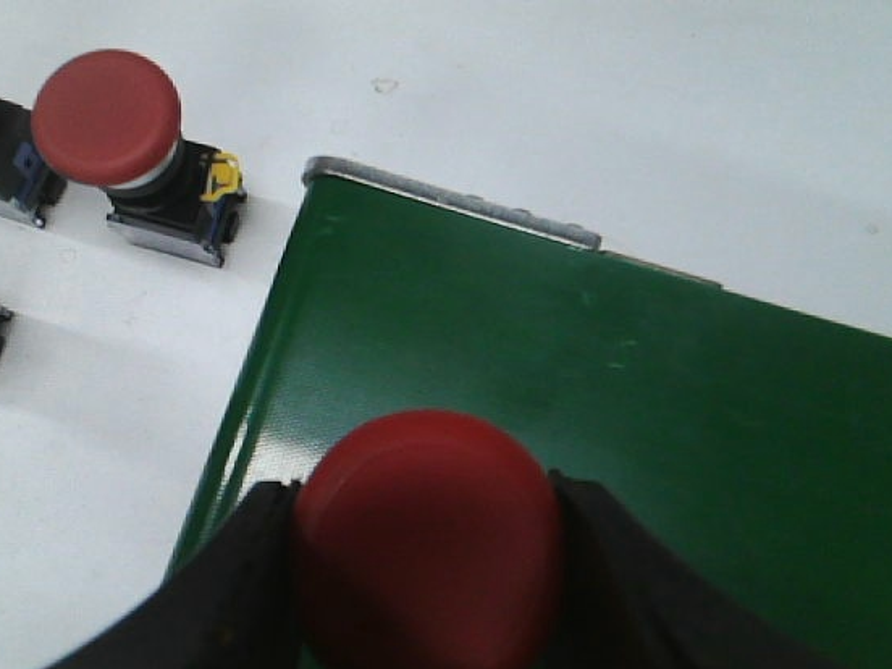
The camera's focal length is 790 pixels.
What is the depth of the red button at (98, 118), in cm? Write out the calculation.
Real size ≈ 3.7 cm
Opposite edges: (33, 118), (180, 118)
Size in the image = 180 - 33 = 147 px
Distance = focal length * real size / size in the image = 790 * 3.7 / 147 = 19.9 cm
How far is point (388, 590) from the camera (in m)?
0.105
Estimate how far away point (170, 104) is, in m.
0.206
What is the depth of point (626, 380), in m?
0.198
